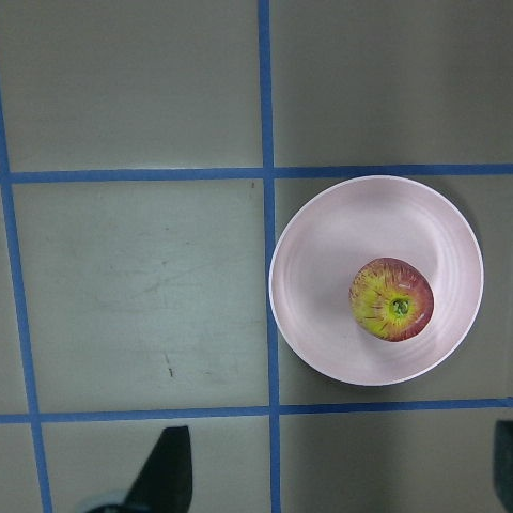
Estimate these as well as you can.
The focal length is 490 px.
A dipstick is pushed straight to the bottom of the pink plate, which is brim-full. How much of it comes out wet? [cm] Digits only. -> 1.8
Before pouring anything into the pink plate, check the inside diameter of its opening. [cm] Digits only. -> 19.2
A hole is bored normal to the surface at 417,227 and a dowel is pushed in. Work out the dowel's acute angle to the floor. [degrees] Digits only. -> 83
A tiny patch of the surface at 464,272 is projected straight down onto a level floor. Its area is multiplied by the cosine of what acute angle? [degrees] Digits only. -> 31
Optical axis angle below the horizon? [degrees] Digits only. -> 78
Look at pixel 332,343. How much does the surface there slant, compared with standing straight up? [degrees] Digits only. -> 73
